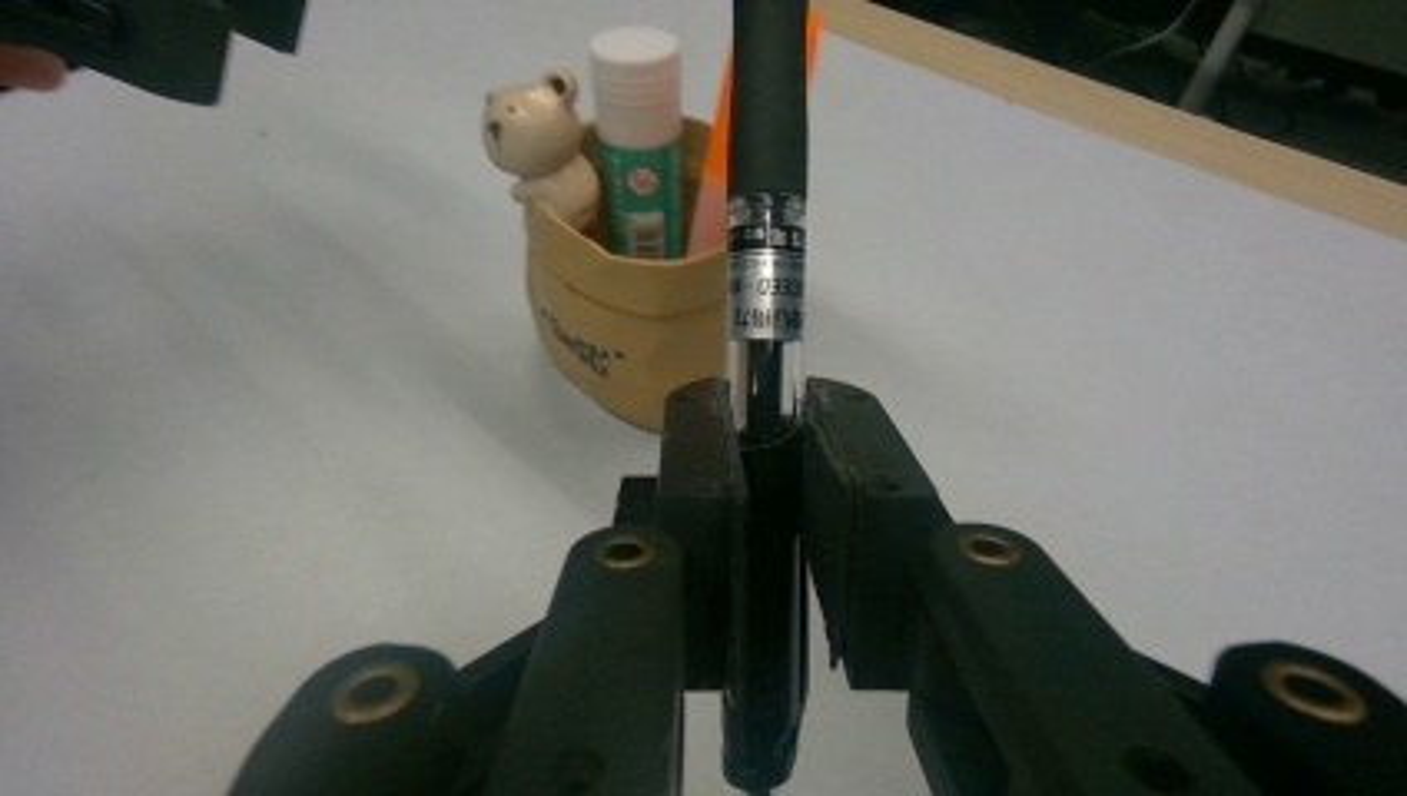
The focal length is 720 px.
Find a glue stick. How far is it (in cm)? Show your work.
Pixel: (632, 51)
Edge pixels: (602, 144), (678, 141)
Span in the image = sqrt((678 - 602)^2 + (144 - 141)^2) = 76 px
Actual span: about 2.2 cm
Distance = focal length * actual span / span in the image = 720 * 2.2 / 76 = 20.8 cm
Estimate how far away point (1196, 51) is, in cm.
163.5
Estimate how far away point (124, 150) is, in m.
0.352
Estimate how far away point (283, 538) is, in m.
0.219
